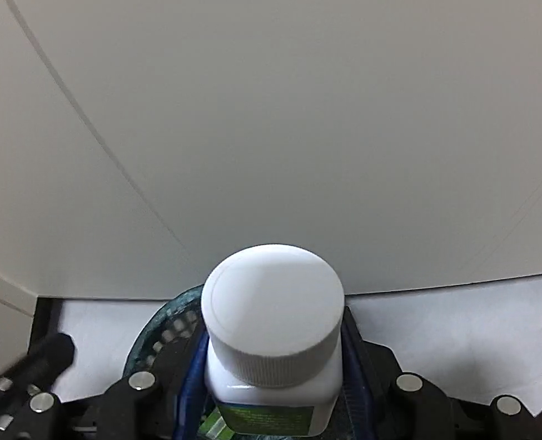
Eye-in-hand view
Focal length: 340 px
From the camera's point of view, is the spot at [225, 273] or the spot at [46, 422] farther away? Return JSON. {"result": "spot at [225, 273]"}
Tell me the distance from the viewpoint to the spot at [136, 411]. Use cm. Return JSON. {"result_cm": 6.1}
How much distance lies between the spot at [379, 351] and the spot at [46, 422], point to point? Use cm. Return JSON. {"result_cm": 8.6}
Measure how far the spot at [225, 273] and the spot at [8, 165] are from each other. Use cm. Return JSON. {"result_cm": 25.2}
Depth reading at the spot at [105, 13]? Use cm. Return JSON. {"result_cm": 12.4}
Determine whether the spot at [8, 165] is positioned farther from the camera than the spot at [379, 351]. Return JSON. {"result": true}
Along the viewing direction, how far away is the spot at [530, 376]? Use cm. Return JSON. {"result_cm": 47.2}
